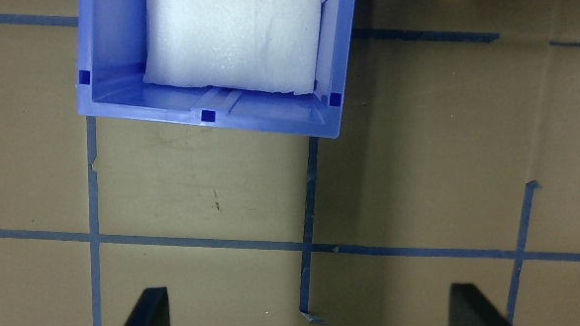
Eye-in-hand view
In this picture, how far from the camera is the blue bin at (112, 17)?
14.7 inches
Q: lateral offset of the blue bin from the end effector's fingertips.
Left 5.6 inches
According to the camera on the gripper, do we move up or down to point at the blue bin?
Up
